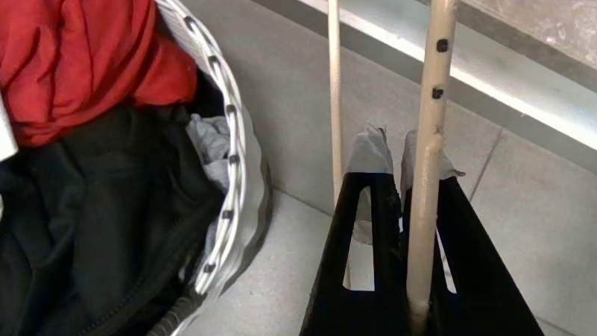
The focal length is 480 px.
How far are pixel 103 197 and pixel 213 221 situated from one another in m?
0.08

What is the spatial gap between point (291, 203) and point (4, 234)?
0.39 metres

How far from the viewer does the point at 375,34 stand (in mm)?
653

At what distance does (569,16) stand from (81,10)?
42.0cm

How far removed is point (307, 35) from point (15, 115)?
0.47 m

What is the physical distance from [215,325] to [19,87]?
1.440 feet

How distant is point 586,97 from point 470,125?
19.9 centimetres

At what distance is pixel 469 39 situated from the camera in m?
0.56

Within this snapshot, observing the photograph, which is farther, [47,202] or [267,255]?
[267,255]

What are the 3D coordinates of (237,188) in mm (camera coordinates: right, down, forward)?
(-43, 14, 358)

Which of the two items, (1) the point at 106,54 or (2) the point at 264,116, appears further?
(2) the point at 264,116

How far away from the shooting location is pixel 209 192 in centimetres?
38.6

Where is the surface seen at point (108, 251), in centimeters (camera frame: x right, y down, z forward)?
(-13.3, 5.9, 35.8)

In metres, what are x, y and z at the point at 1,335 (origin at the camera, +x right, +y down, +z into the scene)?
(-0.222, 0.126, 0.390)

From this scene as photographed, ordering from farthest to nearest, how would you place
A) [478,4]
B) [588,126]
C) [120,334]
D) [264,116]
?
[264,116], [588,126], [478,4], [120,334]

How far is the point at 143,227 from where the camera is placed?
1.215ft

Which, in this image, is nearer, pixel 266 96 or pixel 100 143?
pixel 100 143

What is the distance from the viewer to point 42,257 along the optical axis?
0.38 meters

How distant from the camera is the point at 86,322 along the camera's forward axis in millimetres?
356

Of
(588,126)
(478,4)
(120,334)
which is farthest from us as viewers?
(588,126)

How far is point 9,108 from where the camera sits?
35.5 cm

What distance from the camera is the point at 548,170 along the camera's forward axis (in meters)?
0.69

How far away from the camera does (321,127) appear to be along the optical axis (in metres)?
0.72
